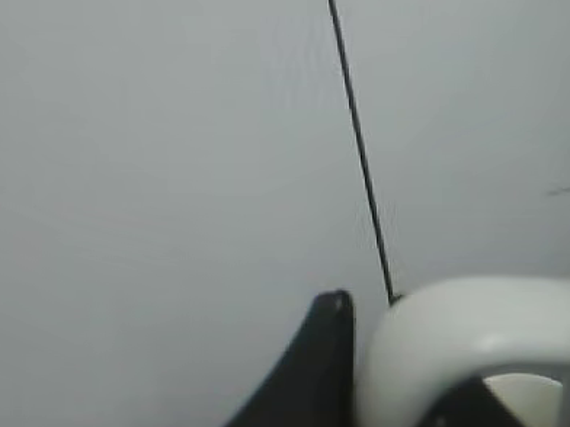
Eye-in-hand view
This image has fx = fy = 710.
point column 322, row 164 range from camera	45.5 cm
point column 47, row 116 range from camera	42.0 cm
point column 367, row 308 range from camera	49.4 cm
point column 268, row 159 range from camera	44.8 cm
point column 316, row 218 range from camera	46.6 cm
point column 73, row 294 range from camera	45.7 cm
